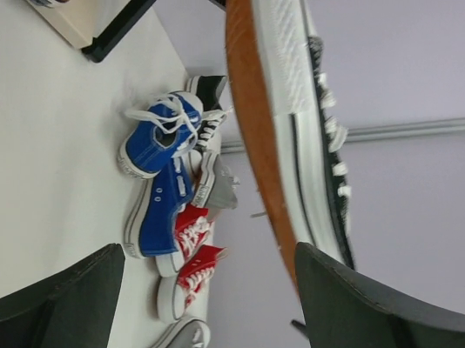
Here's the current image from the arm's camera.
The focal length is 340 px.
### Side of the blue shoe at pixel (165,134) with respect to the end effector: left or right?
left

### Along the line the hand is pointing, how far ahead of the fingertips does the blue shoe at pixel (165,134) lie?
~327 millimetres

